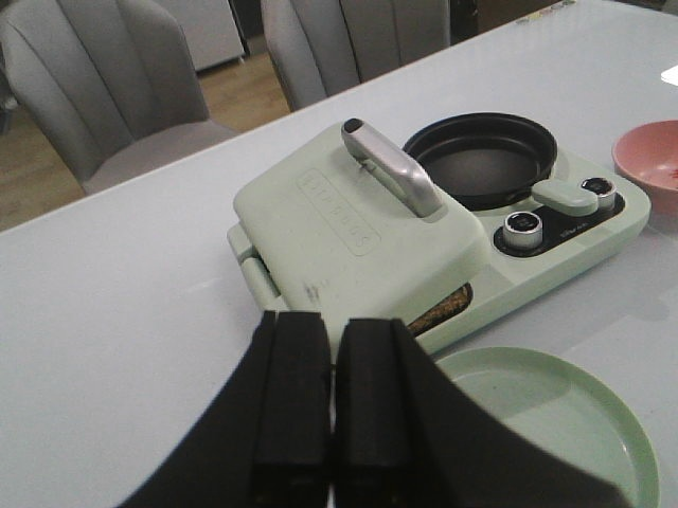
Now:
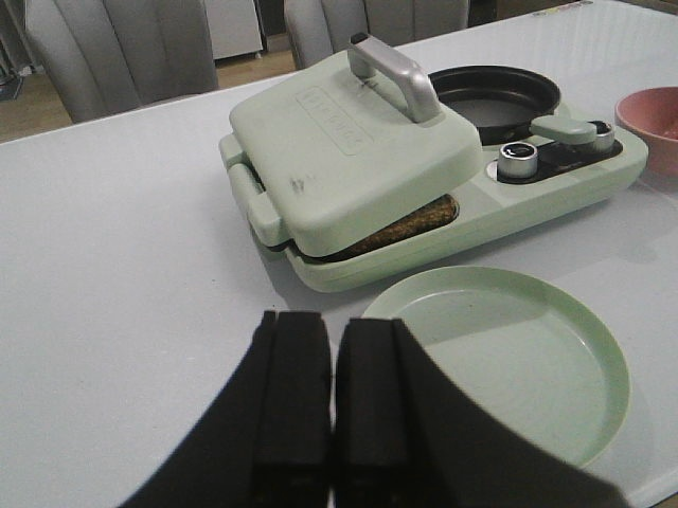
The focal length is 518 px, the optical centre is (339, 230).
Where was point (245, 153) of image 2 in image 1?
[254, 248]
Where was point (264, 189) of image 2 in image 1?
[279, 293]
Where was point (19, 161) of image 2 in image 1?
[29, 248]
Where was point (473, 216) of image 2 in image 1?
[486, 299]
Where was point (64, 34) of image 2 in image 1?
[48, 84]
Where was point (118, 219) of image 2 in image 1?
[136, 311]
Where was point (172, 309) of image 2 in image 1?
hidden
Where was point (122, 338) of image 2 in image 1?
[160, 452]
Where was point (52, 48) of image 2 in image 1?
[39, 100]
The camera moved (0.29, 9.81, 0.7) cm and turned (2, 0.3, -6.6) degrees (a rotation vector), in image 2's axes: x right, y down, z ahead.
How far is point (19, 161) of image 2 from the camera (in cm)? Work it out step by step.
Same point in image 1: (29, 248)
Lens distortion: small
With the camera's turn undone = (29, 248) rotated by (-2, -0.3, 6.6) degrees = (24, 230)
Shift in y = 230 - 161 = 69 px
Pixels from centre = 230 - 230 = 0 px
Depth = (focal length * move down - pixels from centre * move ahead) / shift = (518 * 9.81 - 0 * 0.7) / 69 = (5081.58 - 0) / 69 = 5081.58 / 69 = 73.6 cm
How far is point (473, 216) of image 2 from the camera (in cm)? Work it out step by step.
Same point in image 1: (486, 299)
Lens distortion: small
With the camera's turn undone = (486, 299) rotated by (-2, -0.3, 6.6) degrees = (474, 334)
Shift in y = 334 - 216 = 118 px
Pixels from centre = 334 - 230 = 104 px
Depth = (focal length * move down - pixels from centre * move ahead) / shift = (518 * 9.81 - 104 * 0.7) / 118 = (5081.58 - 72.8) / 118 = 5008.78 / 118 = 42.4 cm
